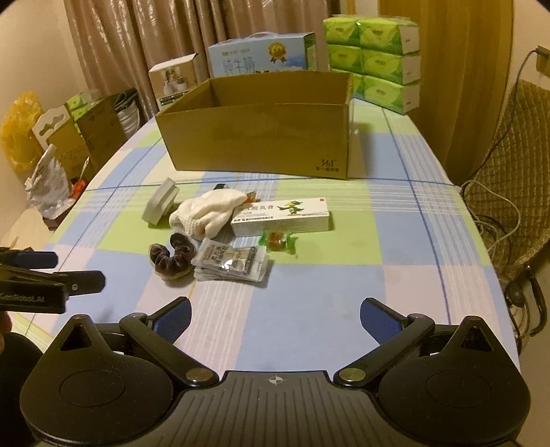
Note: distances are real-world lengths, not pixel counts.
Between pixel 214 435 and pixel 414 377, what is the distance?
48mm

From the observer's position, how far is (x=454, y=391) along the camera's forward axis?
4.0 centimetres

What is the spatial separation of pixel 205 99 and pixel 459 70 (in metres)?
0.780

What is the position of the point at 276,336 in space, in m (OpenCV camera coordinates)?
(0.001, 0.115, 0.247)

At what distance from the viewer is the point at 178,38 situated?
48.60 inches

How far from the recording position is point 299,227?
13.34 inches

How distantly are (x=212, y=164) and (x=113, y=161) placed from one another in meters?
0.363

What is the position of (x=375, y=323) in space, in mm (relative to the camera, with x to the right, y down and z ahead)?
(46, 45, 105)

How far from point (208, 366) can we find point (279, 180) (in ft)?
1.005

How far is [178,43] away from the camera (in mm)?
1258

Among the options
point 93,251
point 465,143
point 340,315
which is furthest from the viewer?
point 465,143

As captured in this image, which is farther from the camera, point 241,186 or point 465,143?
point 465,143

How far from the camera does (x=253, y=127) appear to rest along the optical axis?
385 mm

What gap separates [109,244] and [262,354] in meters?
0.320

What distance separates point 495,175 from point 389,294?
758 mm

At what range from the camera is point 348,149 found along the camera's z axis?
0.373m

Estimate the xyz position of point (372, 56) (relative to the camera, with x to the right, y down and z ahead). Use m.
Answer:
(0.249, -0.435, 0.538)

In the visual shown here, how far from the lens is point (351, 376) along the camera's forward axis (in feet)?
0.180

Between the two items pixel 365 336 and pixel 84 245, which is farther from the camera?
pixel 84 245

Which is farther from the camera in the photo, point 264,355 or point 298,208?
point 298,208

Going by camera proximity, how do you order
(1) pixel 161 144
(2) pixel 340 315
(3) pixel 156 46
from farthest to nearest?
(3) pixel 156 46, (1) pixel 161 144, (2) pixel 340 315

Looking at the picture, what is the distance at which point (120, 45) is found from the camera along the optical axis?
122.0cm

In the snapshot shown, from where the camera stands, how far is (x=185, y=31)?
1215mm
